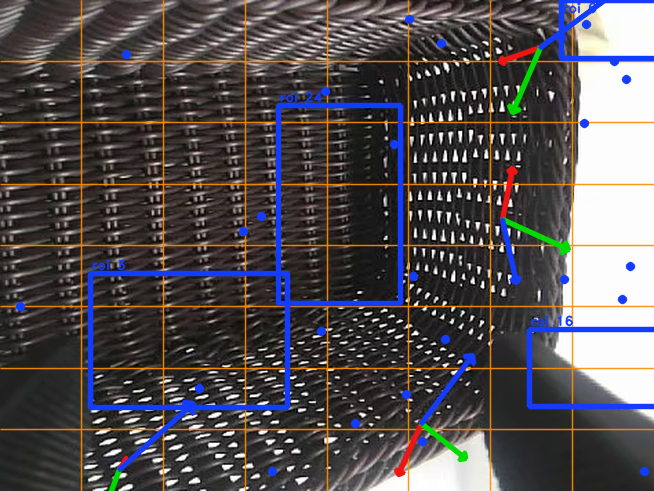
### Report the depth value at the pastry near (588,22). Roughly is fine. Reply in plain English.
I'd estimate 478 millimeters.

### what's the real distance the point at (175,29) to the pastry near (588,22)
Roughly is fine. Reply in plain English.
Straight line: 350 millimeters.

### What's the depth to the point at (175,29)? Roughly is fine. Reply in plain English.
Looks like 218 millimeters.

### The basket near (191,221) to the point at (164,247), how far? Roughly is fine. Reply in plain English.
Just about 17 millimeters.

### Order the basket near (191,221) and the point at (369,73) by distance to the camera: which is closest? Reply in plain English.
Should be the basket near (191,221).

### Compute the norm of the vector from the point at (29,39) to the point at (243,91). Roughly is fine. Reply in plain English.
I'd say 119 millimeters.

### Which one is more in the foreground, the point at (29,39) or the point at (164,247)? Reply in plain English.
The closer one is the point at (29,39).

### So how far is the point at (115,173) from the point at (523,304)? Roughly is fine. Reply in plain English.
I get 191 millimeters.

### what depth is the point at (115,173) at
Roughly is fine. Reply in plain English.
The depth is 287 millimeters.

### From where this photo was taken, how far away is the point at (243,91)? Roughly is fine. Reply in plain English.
The depth is 318 millimeters.

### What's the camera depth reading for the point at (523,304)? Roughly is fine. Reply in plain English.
Looks like 334 millimeters.

